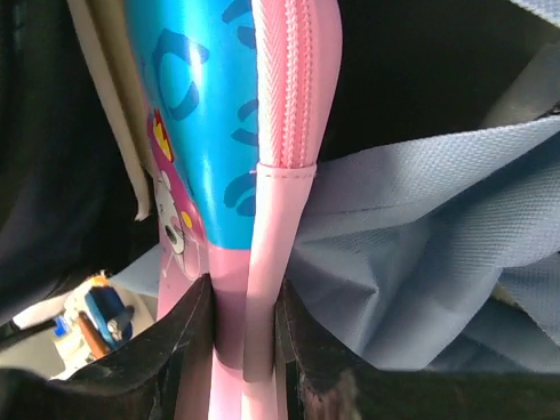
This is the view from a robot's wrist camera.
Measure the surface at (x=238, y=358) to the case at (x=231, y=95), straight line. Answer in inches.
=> 3.2 inches
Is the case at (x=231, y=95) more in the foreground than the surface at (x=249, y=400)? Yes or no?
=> yes
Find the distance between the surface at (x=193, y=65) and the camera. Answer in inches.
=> 4.4 inches
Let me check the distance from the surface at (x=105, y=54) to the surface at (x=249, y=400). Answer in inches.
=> 5.3 inches
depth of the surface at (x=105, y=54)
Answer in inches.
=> 6.6 inches
